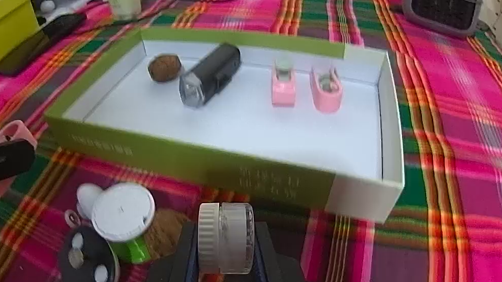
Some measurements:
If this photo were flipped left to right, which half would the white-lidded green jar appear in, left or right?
right

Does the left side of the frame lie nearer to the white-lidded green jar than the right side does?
yes

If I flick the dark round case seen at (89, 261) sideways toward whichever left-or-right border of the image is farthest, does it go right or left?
right

